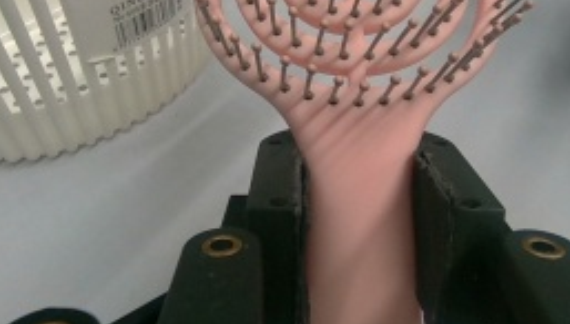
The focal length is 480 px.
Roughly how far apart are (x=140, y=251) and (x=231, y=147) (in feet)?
0.19

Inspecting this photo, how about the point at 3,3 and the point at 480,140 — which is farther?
the point at 480,140

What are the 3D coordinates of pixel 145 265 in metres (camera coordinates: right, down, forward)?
(-0.050, 0.037, 0.177)

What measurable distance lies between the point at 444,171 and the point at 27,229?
0.16 m

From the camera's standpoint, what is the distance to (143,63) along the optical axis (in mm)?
191

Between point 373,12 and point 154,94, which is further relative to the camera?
point 154,94

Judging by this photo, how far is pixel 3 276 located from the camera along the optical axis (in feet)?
0.56

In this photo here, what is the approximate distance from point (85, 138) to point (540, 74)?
0.24 m

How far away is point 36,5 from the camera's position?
14.8 centimetres

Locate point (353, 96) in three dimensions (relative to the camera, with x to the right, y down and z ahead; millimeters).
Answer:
(12, -12, 84)

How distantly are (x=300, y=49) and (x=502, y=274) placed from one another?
1.92 inches

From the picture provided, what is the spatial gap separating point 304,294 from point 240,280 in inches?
0.91

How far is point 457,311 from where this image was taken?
0.08 m

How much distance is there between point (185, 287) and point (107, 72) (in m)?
0.14

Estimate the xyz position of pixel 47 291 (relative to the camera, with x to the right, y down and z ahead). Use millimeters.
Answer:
(-80, 44, 169)

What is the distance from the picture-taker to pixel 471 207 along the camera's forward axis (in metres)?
0.07

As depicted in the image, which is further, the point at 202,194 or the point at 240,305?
the point at 202,194

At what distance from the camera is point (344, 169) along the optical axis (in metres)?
0.09

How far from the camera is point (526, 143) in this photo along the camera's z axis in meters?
0.23

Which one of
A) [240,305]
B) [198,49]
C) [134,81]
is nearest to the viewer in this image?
[240,305]

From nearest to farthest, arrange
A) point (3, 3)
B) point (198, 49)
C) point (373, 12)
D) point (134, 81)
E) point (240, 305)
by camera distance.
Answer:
point (240, 305)
point (373, 12)
point (3, 3)
point (134, 81)
point (198, 49)

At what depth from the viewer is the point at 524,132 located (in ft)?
0.76

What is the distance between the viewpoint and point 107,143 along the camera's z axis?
0.692ft
